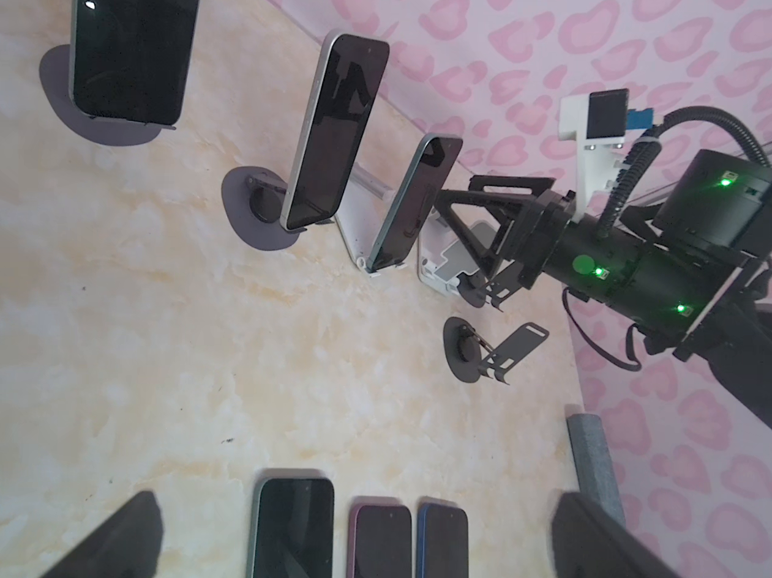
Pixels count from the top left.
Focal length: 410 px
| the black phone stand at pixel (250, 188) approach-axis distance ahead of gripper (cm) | 32 |
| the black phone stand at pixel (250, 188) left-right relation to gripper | left |
